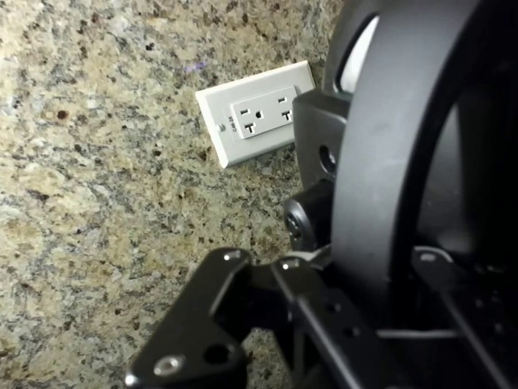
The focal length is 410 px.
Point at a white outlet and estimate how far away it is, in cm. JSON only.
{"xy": [244, 105], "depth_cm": 38.6}
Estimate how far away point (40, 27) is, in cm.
32.3
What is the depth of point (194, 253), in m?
0.384
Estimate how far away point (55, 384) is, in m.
0.342
